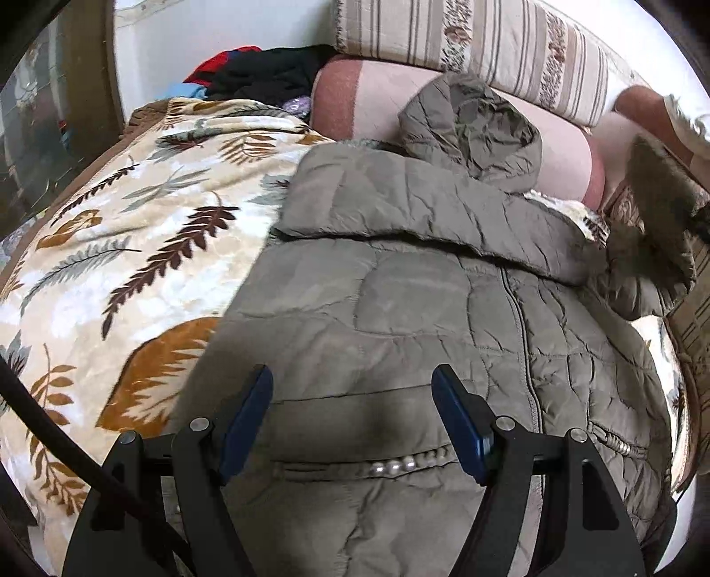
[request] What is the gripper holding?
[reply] Nothing
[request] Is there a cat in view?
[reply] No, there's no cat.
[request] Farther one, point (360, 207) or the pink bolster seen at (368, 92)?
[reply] The pink bolster seen at (368, 92).
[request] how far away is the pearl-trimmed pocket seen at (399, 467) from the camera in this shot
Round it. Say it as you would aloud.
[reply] Five inches.
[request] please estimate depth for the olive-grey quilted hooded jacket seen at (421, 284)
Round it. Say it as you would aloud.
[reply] Nine inches.
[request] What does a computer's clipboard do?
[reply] It temporarily stores copied or cut data so it can be pasted elsewhere.
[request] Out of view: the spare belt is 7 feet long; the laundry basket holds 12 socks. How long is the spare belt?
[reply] The spare belt is 7 feet long.
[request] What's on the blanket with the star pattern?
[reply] The blanket has leaves, not stars; a jacket is on it.
